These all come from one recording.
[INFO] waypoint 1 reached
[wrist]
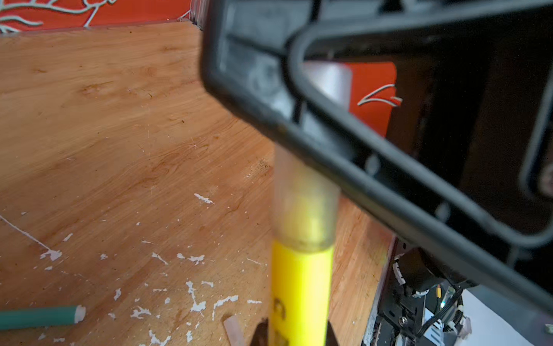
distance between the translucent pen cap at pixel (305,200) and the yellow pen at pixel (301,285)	1.9cm.
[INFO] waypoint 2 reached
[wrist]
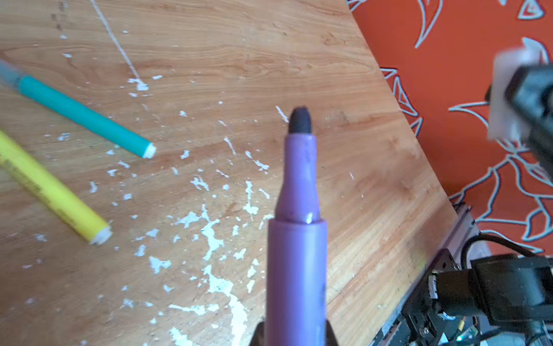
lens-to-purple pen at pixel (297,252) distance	5.7cm.
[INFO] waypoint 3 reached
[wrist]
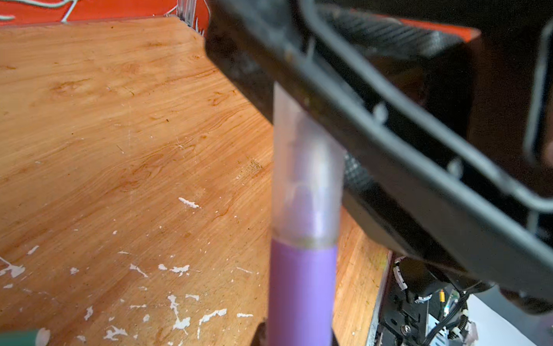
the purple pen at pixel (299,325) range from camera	5.5cm.
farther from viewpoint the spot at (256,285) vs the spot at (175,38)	The spot at (175,38).
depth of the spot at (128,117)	42.5cm.
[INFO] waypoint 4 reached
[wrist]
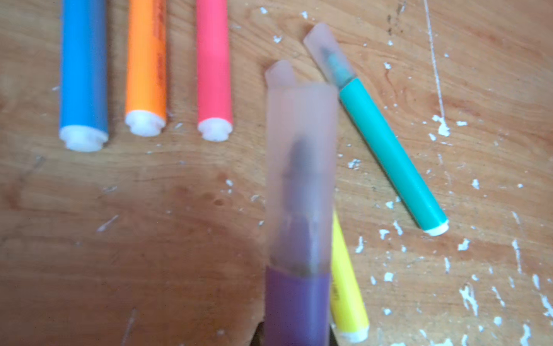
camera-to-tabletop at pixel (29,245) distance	10.0cm.
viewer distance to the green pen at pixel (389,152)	14.8cm.
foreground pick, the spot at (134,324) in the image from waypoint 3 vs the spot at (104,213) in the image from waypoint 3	The spot at (134,324) in the image from waypoint 3.
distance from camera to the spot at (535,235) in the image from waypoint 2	54.7cm.
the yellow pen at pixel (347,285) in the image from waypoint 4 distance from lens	12.0cm.
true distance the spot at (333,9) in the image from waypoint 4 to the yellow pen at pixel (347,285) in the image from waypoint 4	15.9cm.
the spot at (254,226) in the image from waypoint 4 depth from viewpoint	12.6cm.
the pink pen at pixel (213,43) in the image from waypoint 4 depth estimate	12.9cm.
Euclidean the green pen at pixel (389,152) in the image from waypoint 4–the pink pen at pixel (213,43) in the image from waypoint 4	10.8cm.
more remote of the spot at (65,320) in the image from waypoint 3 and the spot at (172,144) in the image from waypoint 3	The spot at (172,144) in the image from waypoint 3.
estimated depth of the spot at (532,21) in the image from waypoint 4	25.7cm.
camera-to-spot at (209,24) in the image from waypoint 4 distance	13.1cm.
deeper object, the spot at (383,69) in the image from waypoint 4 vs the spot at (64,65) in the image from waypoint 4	The spot at (383,69) in the image from waypoint 4.
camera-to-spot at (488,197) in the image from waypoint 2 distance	59.2cm.
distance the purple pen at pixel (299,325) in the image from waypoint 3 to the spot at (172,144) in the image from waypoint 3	40.9cm.
